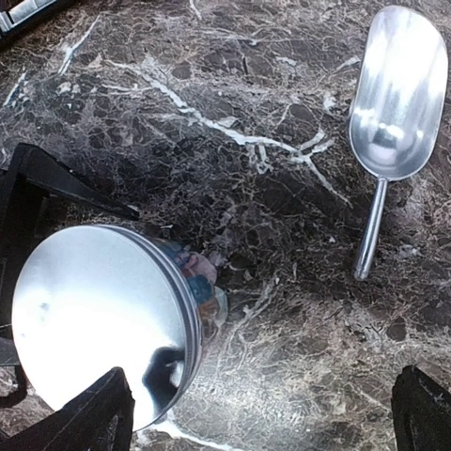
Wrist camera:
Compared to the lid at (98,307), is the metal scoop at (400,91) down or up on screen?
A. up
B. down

A

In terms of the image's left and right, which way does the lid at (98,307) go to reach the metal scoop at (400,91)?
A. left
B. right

B

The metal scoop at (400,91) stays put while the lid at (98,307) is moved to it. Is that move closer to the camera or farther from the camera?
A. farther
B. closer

A

